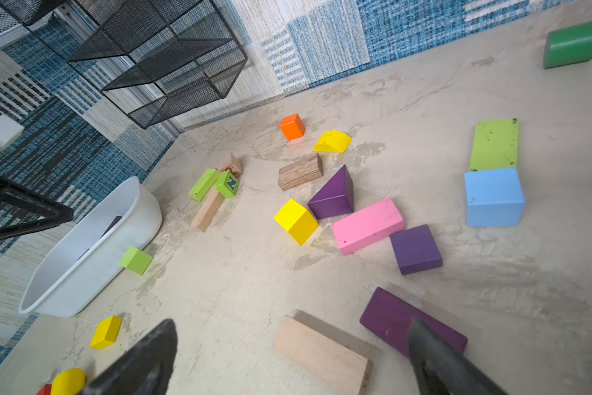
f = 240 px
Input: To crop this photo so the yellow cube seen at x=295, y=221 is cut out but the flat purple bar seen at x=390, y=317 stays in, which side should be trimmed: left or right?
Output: left
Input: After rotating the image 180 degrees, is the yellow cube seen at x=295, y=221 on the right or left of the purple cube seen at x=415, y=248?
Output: right
